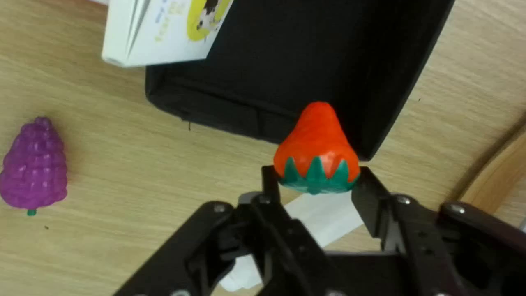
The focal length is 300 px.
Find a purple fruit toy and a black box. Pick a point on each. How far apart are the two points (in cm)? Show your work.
Purple fruit toy: pixel (35, 165), depth ≈ 23.5 cm
Black box: pixel (288, 53), depth ≈ 24.5 cm
Gap across the image ≈ 21.8 cm
Depth gap = 24.5 - 23.5 = 1.0 cm
Straight-line distance = sqrt(gap across the image^2 + depth gap^2) = sqrt(21.8^2 + 1.0^2) = 21.8 cm
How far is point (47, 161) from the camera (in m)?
0.24
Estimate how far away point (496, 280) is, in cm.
10.3
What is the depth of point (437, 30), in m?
0.19
